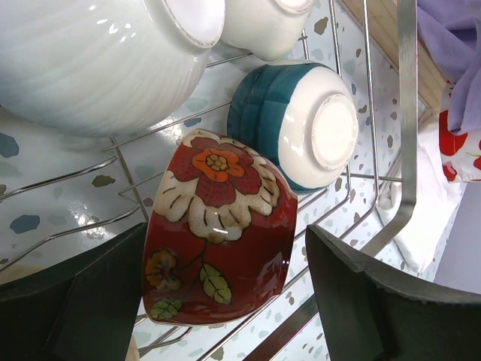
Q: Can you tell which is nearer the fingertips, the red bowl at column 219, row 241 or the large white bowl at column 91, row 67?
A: Of the red bowl at column 219, row 241 and the large white bowl at column 91, row 67, the one with less distance to the fingertips is the red bowl.
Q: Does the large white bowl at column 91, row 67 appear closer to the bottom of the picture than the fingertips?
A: No.
